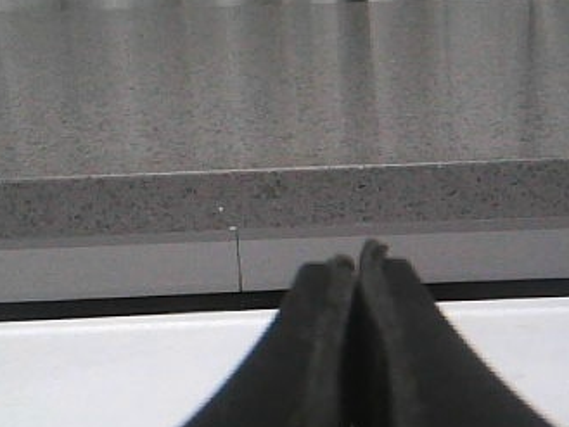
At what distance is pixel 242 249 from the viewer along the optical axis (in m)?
0.547

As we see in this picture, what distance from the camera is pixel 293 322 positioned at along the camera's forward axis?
10.2cm

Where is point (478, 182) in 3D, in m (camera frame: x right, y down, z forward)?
(0.119, -0.019, 0.513)

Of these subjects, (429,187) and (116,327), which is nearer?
(429,187)

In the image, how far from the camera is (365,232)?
0.533m

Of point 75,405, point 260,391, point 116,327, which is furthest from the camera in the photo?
point 116,327

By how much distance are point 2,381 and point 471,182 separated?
0.960 ft

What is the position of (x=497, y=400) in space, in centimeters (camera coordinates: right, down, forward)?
(2.0, 1.8, 8.1)

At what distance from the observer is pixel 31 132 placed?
2.044 feet

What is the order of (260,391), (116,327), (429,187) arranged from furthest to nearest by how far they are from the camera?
(116,327) → (429,187) → (260,391)

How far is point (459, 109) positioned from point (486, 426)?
0.559 m

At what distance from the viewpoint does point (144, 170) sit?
53.0 centimetres

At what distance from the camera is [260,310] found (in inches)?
22.04

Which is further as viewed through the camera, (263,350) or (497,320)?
(497,320)

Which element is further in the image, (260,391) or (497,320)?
(497,320)

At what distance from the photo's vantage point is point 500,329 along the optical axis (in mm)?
518

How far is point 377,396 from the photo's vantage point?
3.84 inches

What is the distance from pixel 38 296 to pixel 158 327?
0.085 metres

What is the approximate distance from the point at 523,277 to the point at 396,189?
11.0cm

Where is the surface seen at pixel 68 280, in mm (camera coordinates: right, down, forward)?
(-137, 42, 565)

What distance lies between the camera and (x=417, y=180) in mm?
515

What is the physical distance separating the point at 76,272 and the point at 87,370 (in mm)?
76
